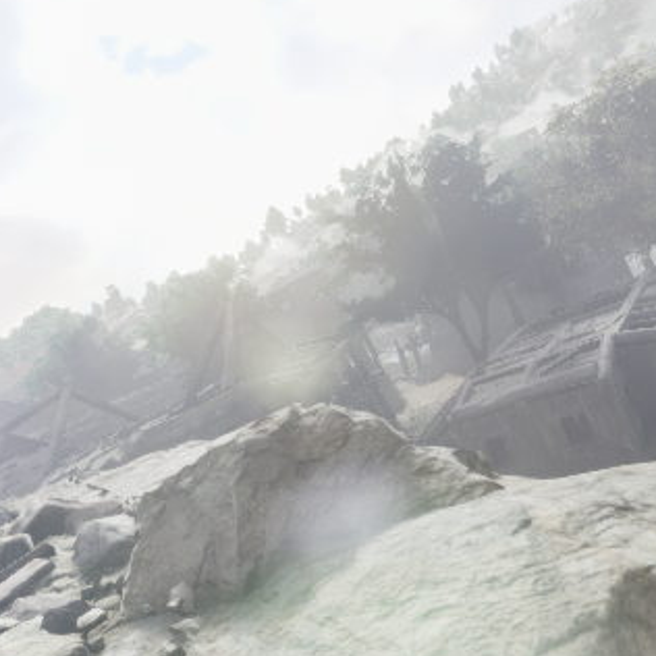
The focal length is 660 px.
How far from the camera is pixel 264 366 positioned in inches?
1108

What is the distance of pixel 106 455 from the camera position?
25006 millimetres

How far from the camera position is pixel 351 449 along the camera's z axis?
123 inches

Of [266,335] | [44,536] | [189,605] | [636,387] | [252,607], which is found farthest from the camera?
[266,335]

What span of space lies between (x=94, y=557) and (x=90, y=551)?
55 mm

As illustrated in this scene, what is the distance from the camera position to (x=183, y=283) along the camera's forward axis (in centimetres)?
4311

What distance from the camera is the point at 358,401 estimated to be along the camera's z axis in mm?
28604

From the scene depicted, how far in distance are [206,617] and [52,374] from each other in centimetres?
6790

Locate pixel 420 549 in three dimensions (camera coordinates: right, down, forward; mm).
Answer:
(328, 795, 2278)

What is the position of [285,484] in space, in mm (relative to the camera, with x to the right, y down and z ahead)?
(-197, 725, 2943)

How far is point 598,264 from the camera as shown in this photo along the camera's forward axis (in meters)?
41.8

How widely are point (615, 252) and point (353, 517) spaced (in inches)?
1753

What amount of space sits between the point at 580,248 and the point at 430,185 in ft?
51.9

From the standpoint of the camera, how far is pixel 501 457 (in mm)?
21644

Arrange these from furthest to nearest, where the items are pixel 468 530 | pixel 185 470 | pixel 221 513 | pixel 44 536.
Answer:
pixel 44 536 > pixel 185 470 > pixel 221 513 > pixel 468 530

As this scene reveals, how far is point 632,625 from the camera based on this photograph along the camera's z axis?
1562mm

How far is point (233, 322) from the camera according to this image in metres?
27.7

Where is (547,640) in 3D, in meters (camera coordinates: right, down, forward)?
(0.54, 0.78, 1.55)

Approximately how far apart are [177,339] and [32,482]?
51.6 feet

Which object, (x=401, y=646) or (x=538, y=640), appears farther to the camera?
(x=401, y=646)

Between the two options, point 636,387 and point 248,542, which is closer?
point 248,542

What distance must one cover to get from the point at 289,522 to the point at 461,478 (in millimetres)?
806

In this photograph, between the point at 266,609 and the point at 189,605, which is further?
the point at 189,605
